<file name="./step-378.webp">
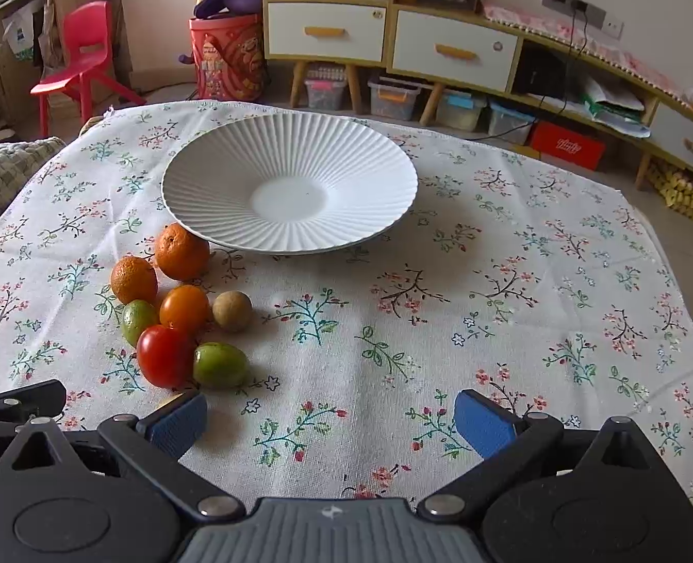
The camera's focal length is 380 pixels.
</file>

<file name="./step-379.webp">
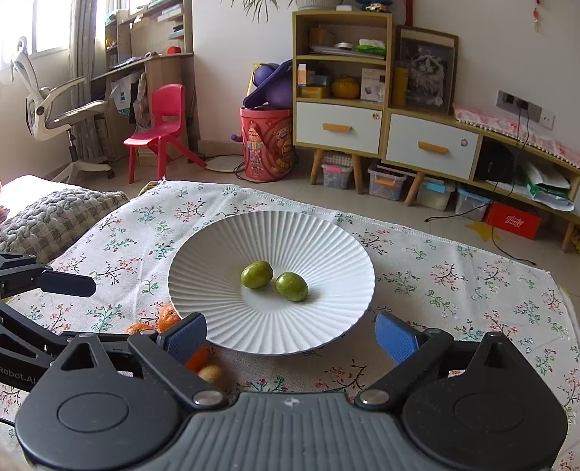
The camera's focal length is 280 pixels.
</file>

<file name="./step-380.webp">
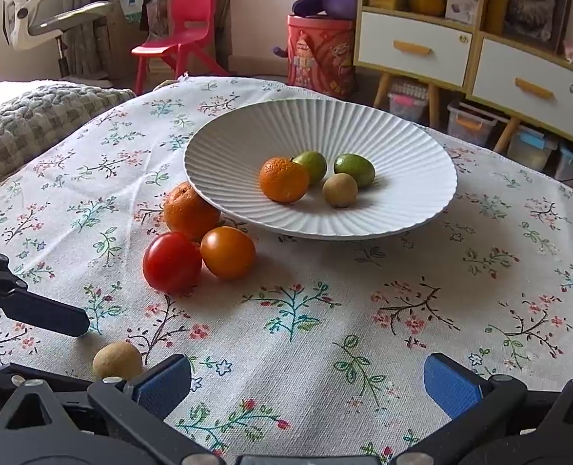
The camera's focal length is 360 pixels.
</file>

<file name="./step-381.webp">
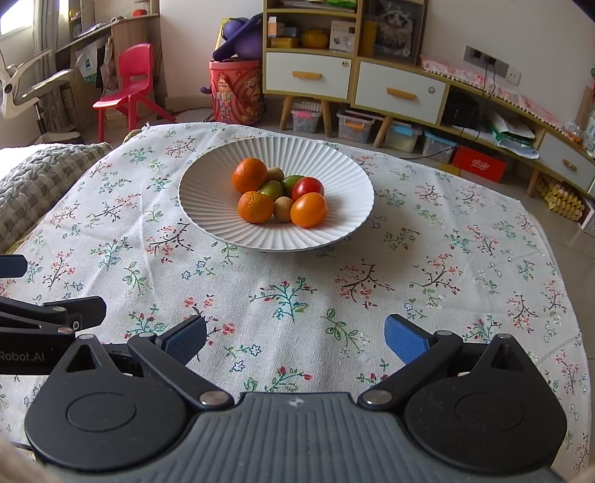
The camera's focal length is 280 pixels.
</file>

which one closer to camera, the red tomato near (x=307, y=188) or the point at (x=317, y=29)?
red tomato near (x=307, y=188)
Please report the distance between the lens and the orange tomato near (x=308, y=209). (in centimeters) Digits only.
25.3
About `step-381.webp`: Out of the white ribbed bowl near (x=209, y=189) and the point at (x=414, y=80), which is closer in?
white ribbed bowl near (x=209, y=189)
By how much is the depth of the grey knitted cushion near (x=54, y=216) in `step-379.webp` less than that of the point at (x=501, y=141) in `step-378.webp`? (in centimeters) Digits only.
80.2
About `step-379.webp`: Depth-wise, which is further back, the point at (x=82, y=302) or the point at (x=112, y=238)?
point at (x=112, y=238)
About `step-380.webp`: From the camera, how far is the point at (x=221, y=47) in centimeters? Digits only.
168.2
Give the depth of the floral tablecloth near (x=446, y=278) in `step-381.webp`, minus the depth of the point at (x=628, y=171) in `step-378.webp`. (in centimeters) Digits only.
-90.3
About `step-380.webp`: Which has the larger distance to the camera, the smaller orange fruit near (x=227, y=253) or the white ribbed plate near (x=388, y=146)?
white ribbed plate
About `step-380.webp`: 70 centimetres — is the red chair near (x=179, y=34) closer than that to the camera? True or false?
false
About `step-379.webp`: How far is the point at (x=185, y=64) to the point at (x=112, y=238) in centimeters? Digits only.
158.4
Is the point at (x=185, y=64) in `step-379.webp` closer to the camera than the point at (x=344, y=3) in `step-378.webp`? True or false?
false
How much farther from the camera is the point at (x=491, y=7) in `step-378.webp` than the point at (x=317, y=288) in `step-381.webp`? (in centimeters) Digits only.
66.8
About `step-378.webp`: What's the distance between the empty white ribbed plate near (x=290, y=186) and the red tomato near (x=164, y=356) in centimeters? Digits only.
20.0
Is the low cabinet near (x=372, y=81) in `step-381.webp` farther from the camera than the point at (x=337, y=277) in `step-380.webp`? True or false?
true
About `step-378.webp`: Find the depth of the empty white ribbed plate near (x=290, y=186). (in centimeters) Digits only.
33.9
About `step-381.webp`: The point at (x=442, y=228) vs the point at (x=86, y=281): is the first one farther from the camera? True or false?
true
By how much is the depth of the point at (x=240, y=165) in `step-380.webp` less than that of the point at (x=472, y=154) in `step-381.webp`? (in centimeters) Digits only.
73.4
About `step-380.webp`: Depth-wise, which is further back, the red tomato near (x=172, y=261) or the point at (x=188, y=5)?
point at (x=188, y=5)
